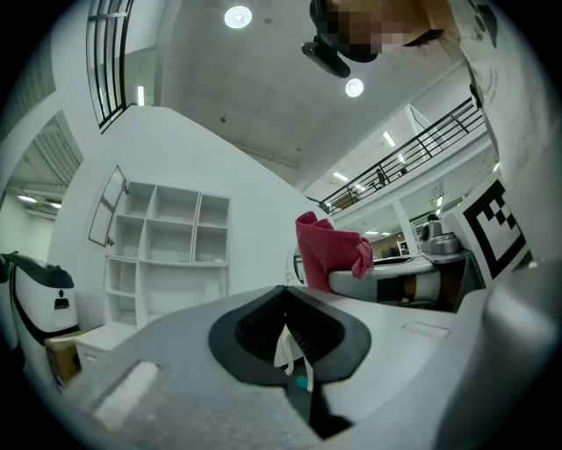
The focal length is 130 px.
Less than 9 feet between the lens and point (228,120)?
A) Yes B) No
B
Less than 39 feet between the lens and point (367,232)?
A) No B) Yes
B
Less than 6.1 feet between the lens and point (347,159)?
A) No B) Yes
A
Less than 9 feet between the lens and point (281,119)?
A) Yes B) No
B
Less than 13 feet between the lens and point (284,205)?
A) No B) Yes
B
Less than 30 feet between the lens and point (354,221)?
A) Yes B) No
A
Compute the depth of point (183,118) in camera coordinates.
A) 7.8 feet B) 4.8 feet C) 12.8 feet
B
